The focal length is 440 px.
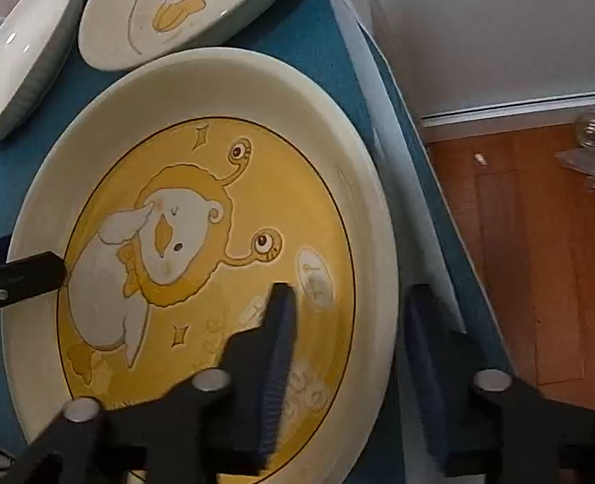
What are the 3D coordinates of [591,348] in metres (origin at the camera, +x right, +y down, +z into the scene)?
(0.506, 0.207, 0.621)

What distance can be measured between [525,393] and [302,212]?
0.10 m

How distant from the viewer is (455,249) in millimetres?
103

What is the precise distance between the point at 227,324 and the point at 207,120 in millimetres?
82

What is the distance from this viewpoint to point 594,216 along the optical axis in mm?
666

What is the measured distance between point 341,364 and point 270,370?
44 mm

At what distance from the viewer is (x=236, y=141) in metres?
0.16

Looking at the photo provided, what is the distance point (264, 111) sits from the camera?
15.3 centimetres

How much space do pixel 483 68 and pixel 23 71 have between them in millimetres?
680

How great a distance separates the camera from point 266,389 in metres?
0.08

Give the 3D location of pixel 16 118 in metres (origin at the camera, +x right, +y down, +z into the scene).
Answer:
(-0.214, -0.083, 0.265)

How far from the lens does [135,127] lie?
182 mm

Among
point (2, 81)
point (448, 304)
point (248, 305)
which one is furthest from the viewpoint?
point (2, 81)

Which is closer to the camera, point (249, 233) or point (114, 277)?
point (249, 233)

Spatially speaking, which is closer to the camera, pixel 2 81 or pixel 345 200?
pixel 345 200

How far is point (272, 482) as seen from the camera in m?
0.12

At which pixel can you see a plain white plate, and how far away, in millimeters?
(20, 66), 320 millimeters

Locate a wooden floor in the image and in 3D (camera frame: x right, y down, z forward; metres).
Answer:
(523,237), at (0.414, 0.000, 0.722)

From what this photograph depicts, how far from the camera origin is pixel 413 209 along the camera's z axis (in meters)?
0.11
